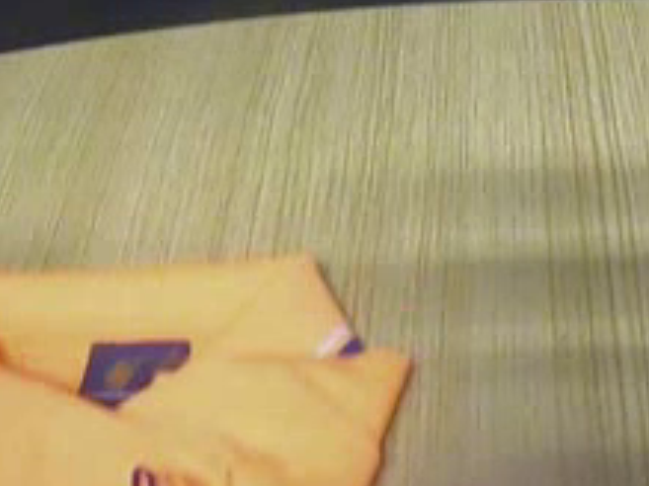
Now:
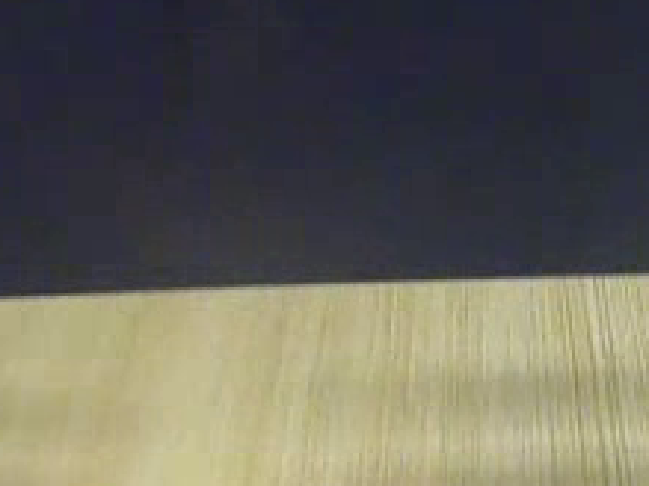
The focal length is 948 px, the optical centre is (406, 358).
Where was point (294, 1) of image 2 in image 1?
out of view
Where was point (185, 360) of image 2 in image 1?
[168, 95]
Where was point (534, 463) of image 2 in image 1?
[525, 172]
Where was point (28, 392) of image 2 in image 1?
[12, 141]
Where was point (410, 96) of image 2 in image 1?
out of view
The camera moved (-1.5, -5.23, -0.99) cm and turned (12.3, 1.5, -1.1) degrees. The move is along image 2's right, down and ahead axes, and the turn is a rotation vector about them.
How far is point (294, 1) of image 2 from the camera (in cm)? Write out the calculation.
Same point in image 1: out of view, so can't triangulate
Estimated depth ≈ 33.1 cm
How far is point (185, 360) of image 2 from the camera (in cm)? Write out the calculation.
Same point in image 1: (168, 95)
Lens distortion: too large to triangulate
Estimated depth ≈ 46.1 cm
